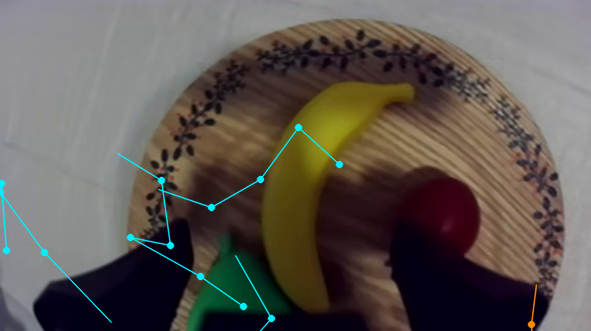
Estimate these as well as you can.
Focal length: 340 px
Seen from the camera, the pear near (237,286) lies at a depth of 184 mm.
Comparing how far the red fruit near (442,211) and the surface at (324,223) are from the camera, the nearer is the red fruit near (442,211).
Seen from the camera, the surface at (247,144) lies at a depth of 215 mm.
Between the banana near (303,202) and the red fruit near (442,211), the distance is 73 mm.
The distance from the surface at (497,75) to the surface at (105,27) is 306 mm.
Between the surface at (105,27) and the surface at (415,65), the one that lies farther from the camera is the surface at (105,27).
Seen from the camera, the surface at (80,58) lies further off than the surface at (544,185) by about 57 mm.
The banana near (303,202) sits 180 mm from the camera.
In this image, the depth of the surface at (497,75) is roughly 198 mm.
